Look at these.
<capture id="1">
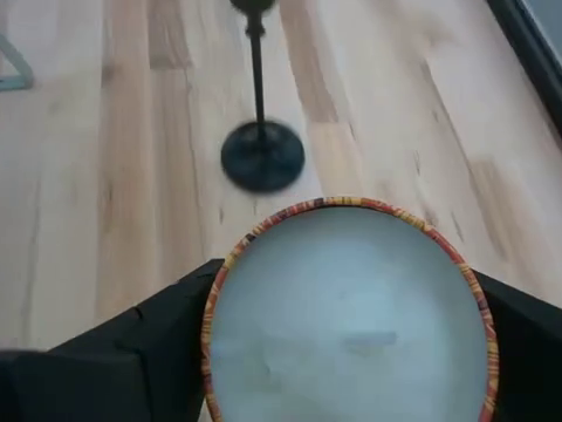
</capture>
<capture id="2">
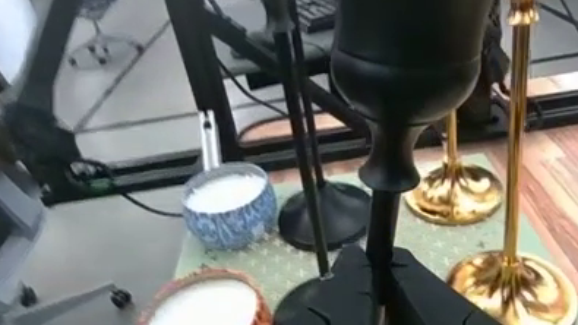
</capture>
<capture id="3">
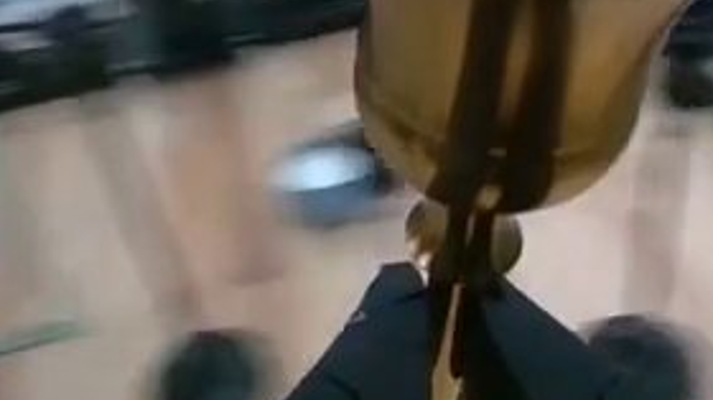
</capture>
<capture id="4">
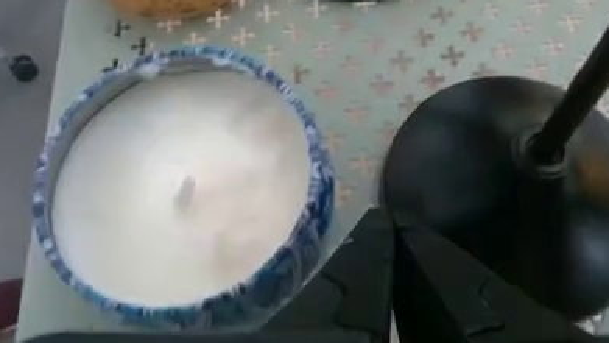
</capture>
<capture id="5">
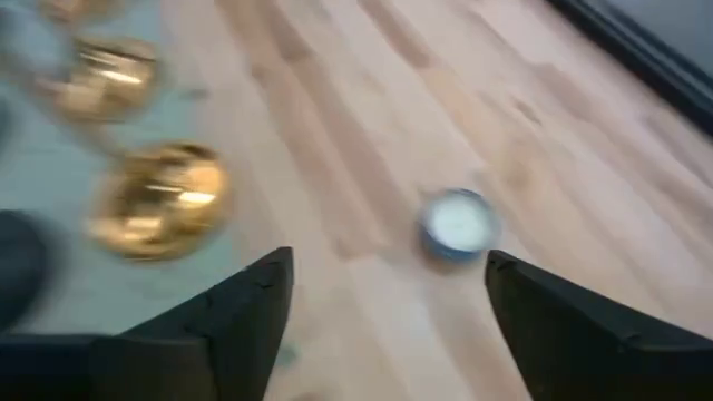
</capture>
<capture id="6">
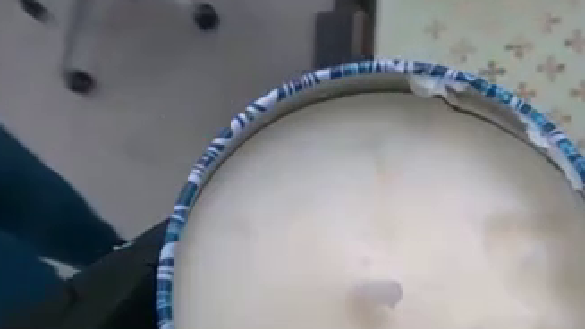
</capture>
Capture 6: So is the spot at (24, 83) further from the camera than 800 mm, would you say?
Yes
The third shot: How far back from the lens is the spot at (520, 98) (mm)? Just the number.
77
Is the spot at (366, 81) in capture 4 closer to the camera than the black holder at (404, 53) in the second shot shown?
No
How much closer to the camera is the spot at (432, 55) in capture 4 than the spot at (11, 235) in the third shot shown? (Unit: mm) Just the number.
442
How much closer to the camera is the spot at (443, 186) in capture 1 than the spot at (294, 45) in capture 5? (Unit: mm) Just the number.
151
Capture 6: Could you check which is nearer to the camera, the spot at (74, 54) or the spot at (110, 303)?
spot at (110, 303)
